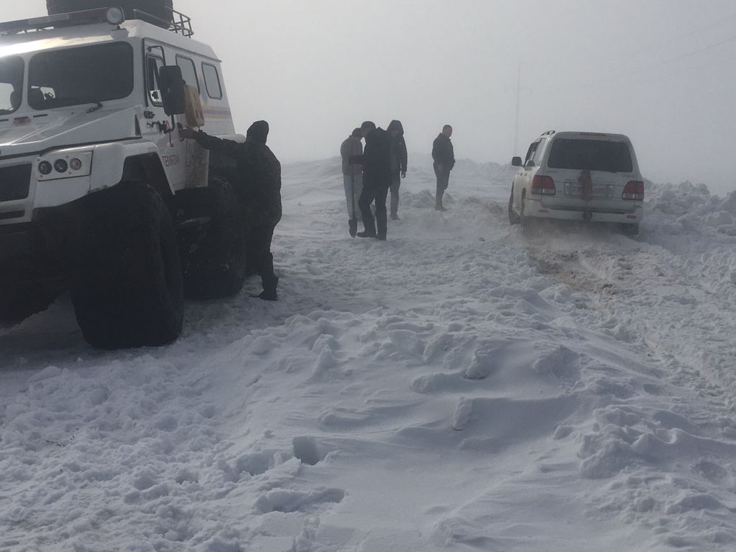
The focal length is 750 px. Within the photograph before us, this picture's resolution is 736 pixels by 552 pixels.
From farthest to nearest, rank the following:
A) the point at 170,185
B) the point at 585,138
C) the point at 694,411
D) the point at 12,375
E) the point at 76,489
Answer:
the point at 585,138 > the point at 170,185 > the point at 12,375 > the point at 694,411 > the point at 76,489

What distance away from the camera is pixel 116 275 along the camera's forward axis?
5850 mm

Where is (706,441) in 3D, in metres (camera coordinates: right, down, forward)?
(2.00, 0.98, 4.35)

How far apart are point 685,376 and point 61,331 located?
5537 millimetres

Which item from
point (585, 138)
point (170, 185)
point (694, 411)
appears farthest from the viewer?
point (585, 138)

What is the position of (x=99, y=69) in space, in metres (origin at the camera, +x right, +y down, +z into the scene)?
(-2.56, -1.97, 7.24)

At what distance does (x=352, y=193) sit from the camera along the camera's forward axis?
1252 centimetres

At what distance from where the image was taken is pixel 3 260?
5.85 m

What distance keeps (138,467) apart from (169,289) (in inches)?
100

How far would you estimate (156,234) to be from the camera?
6056mm

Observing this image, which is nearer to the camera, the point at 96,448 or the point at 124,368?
the point at 96,448

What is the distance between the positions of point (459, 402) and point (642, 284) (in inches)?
193

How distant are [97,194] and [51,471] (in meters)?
2.55

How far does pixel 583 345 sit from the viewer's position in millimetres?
5927

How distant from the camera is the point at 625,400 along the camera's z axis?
4.76 metres

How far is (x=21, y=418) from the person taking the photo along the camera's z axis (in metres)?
4.66

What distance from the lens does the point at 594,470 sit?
392 cm

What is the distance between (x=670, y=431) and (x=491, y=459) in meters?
1.09

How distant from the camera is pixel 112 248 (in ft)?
19.0

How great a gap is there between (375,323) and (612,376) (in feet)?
6.47

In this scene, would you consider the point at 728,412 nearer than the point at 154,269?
Yes

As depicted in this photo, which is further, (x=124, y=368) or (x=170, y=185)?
(x=170, y=185)

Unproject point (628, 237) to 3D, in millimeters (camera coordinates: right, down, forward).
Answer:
(4217, -620, 11904)
